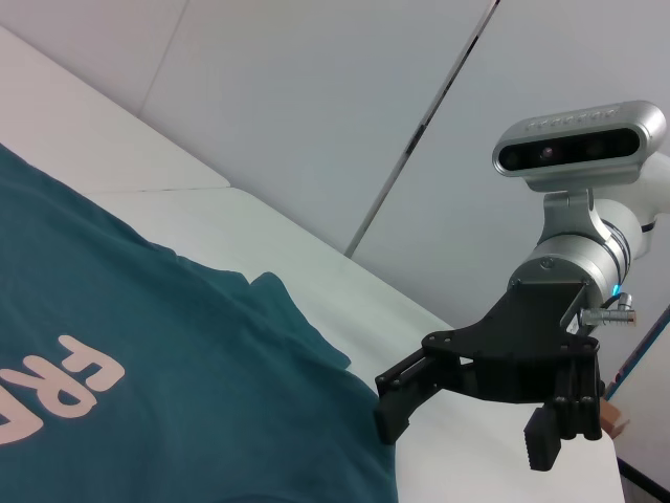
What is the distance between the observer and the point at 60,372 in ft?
1.251

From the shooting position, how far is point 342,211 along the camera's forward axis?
90.2 cm

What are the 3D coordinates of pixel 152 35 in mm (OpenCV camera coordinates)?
(-262, -329, 957)

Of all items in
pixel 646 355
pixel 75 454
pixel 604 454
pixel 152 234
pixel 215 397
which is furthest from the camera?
pixel 646 355

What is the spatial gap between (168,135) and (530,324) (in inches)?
28.86

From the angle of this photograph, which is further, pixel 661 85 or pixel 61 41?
pixel 61 41

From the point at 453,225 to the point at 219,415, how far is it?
0.517 metres

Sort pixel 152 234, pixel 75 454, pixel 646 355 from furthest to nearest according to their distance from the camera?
1. pixel 646 355
2. pixel 152 234
3. pixel 75 454

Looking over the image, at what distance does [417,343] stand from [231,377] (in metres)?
0.311

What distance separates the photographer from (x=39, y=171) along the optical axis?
602 millimetres

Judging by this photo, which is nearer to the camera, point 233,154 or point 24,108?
point 24,108

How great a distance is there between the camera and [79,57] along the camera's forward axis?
100.0 centimetres

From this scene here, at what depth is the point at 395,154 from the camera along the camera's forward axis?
2.844 ft

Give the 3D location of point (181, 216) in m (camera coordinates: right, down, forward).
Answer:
(-0.161, -0.044, 0.703)

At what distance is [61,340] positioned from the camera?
16.06 inches

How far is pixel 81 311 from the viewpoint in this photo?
447mm

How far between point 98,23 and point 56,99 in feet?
0.662

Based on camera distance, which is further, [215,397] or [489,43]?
[489,43]

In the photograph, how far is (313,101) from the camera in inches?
35.21

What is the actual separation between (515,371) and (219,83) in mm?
716

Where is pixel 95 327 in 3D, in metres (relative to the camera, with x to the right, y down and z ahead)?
(-0.159, 0.049, 0.440)

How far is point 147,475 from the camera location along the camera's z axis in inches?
13.52

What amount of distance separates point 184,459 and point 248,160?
0.627 metres
